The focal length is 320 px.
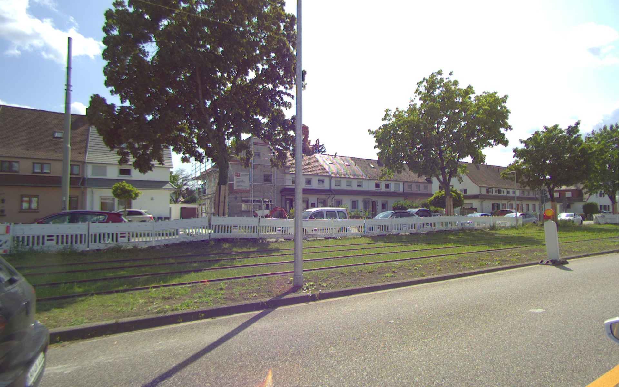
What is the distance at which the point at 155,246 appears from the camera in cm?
1222

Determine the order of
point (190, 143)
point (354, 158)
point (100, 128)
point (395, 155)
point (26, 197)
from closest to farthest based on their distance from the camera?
point (100, 128) → point (190, 143) → point (395, 155) → point (26, 197) → point (354, 158)

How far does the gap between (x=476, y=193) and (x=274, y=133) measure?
48.5 metres

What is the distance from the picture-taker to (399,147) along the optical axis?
824 inches

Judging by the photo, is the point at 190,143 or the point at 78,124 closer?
the point at 190,143

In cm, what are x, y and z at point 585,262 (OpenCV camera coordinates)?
(758, 177, 878)

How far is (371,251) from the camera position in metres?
11.8

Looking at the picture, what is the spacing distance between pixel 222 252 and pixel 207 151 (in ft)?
21.7

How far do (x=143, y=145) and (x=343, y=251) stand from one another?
9.64 meters

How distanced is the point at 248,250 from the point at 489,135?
66.3 ft

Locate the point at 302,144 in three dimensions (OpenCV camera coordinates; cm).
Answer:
(-45, -248, 1585)

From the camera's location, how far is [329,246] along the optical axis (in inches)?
522

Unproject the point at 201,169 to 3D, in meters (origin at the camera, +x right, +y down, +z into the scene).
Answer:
(-11.71, -2.67, 33.78)

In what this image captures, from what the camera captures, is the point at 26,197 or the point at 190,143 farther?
the point at 26,197

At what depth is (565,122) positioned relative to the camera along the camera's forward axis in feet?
94.0

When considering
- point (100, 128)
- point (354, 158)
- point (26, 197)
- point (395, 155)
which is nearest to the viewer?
point (100, 128)

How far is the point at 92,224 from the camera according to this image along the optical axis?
11.7 m

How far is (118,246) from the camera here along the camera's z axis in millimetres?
11666

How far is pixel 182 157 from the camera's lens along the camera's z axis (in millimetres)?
18077

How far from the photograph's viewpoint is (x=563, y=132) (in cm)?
2881

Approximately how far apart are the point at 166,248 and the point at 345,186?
30.5 metres

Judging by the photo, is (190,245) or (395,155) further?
(395,155)

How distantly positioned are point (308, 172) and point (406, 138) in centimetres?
1789
